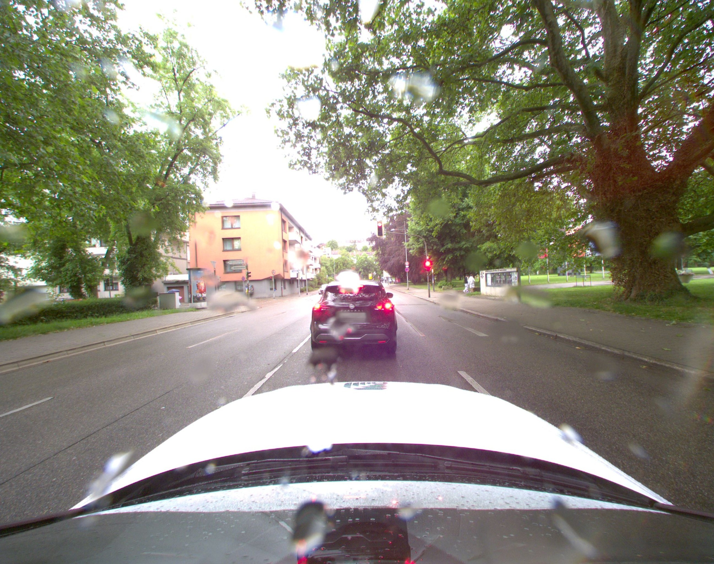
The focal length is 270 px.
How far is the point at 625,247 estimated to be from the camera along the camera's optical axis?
371 inches

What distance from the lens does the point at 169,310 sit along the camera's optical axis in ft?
55.9

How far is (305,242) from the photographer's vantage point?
55.2 meters

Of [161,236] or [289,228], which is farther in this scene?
[289,228]

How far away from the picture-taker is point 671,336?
18.4ft

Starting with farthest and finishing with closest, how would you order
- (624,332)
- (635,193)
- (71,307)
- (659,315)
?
1. (71,307)
2. (635,193)
3. (659,315)
4. (624,332)

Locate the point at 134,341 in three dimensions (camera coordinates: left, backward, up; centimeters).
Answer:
(763, -894, -202)

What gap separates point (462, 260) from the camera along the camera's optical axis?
108 feet

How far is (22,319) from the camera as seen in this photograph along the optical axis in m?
11.5

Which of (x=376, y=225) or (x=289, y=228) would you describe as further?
(x=289, y=228)

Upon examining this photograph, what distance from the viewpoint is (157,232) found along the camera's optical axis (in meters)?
17.6

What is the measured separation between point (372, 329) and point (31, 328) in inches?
515

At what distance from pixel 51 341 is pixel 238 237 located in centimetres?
2751

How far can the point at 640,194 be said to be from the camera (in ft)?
30.5

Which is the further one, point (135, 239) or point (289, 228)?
point (289, 228)

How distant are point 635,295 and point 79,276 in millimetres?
30929

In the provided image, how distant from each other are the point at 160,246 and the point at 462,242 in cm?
2882

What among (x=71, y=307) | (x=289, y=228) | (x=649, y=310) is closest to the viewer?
(x=649, y=310)

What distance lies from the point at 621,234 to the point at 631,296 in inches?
103

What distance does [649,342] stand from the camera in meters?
5.42

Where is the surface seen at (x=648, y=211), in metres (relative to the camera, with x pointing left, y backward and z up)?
(-9.80, -9.15, 2.33)

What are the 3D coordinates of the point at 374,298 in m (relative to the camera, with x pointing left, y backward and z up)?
(-0.24, -5.30, -0.35)

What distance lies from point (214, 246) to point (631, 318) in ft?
123
